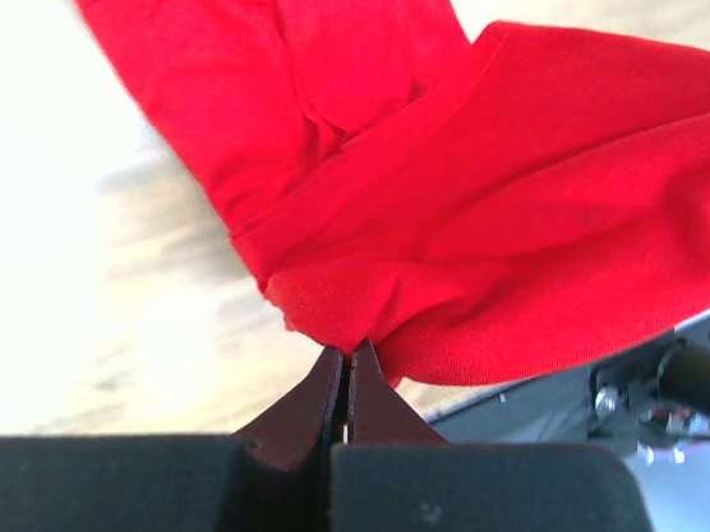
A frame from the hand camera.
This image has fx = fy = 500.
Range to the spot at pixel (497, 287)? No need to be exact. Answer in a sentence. The z-distance from the camera to the spot at pixel (497, 287) is 15cm.
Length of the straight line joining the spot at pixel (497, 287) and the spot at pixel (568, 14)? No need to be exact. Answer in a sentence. Measured point to point, the spot at pixel (497, 287) and the spot at pixel (568, 14) are 31cm apart.
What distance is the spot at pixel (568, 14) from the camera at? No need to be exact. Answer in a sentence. From the viewpoint of this photo, the spot at pixel (568, 14) is 37cm away.
